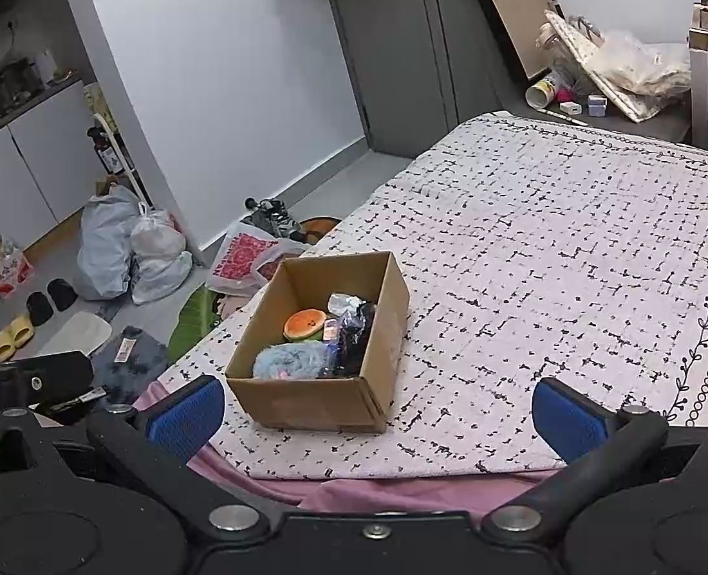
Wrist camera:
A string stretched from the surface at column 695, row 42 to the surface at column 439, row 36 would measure 1.04 m.
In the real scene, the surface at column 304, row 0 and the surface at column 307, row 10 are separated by 0.04 m, point to point.
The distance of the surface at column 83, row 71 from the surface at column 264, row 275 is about 1.70 m.
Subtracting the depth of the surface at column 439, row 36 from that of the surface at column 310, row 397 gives -1.02 m.
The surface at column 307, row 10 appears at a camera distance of 1.62 m.
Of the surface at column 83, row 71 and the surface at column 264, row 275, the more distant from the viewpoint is the surface at column 83, row 71.
